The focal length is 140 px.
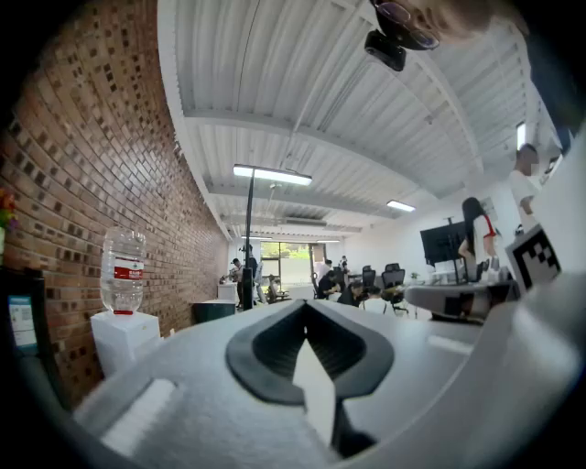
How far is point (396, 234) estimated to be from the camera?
3543 millimetres

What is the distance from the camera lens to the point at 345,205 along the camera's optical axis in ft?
10.240

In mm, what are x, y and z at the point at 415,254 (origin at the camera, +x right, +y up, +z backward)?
(3145, -568, -2950)

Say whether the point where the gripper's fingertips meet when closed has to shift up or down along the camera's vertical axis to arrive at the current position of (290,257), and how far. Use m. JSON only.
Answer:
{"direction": "down", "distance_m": 0.676}

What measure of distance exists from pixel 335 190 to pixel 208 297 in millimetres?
3364

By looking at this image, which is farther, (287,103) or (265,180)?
(265,180)

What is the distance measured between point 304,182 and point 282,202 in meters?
1.240

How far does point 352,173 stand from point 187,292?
3.084 metres

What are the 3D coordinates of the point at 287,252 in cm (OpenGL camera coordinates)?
(-24.3, -57.1, -395.8)

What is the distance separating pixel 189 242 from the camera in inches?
61.69

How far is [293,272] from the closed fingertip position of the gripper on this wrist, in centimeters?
391.5

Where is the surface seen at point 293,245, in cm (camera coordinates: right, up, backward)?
(-5.9, -39.4, -405.8)

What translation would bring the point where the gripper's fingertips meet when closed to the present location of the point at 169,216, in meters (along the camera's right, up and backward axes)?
(-1.238, 0.210, -0.968)

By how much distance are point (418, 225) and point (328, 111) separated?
3.613m

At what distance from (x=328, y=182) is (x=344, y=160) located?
22.83 inches

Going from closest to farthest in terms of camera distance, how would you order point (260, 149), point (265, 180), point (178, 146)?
1. point (178, 146)
2. point (260, 149)
3. point (265, 180)

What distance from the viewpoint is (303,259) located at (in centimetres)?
405.8

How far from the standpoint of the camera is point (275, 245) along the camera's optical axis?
390.3cm

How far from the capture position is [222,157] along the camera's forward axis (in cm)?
170.3

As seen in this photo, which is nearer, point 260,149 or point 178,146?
point 178,146

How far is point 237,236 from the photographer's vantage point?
378.7 cm

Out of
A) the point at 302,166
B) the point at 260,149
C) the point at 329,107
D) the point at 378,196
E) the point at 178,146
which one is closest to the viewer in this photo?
the point at 178,146

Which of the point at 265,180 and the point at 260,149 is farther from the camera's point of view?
the point at 265,180

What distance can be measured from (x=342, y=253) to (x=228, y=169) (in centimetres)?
391.8

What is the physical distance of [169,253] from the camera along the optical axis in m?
1.104

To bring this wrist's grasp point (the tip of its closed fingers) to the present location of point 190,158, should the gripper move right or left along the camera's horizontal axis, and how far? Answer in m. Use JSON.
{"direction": "left", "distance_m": 1.223}

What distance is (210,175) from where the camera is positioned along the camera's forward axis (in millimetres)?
2026
